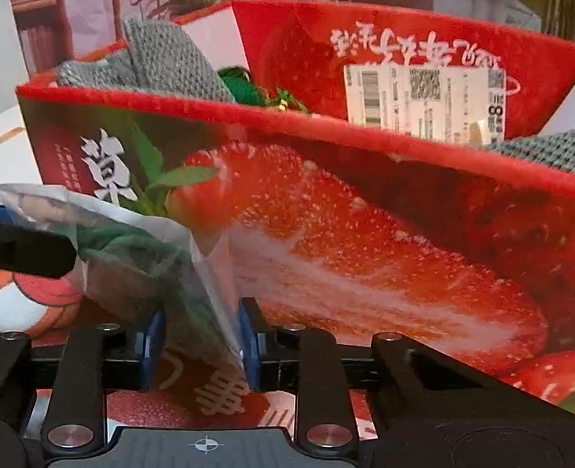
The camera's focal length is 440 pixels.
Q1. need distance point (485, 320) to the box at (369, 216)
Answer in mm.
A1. About 56 millimeters

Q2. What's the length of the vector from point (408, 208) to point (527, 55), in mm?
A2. About 231 millimeters

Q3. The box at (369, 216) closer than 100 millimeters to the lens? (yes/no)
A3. No

